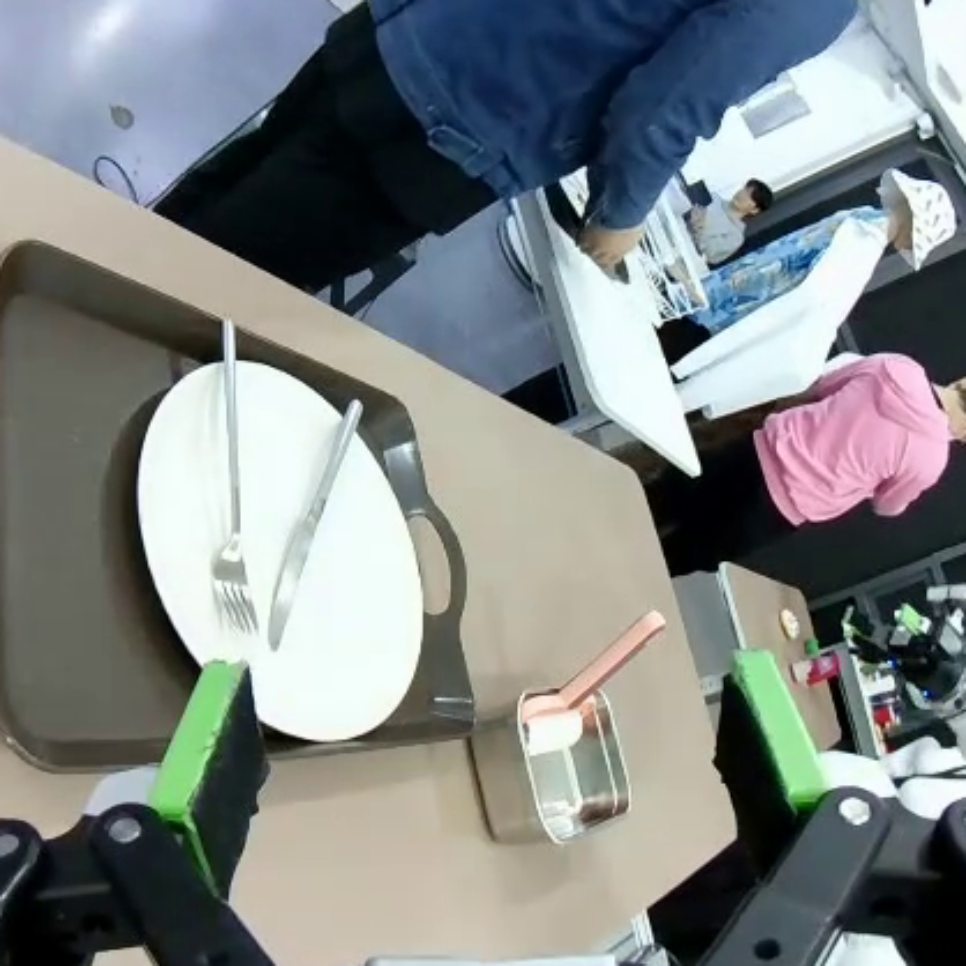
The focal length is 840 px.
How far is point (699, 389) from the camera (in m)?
2.219
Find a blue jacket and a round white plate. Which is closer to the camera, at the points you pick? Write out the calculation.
Blue jacket: at (590, 21), depth ~ 89.3 cm
Round white plate: at (338, 673), depth ~ 52.4 cm
Comparison: 52.4 < 89.3
Closer to the camera: round white plate
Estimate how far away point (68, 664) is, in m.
0.373
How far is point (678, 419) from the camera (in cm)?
180.2
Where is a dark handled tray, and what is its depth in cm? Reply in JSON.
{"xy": [93, 673], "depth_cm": 38.4}
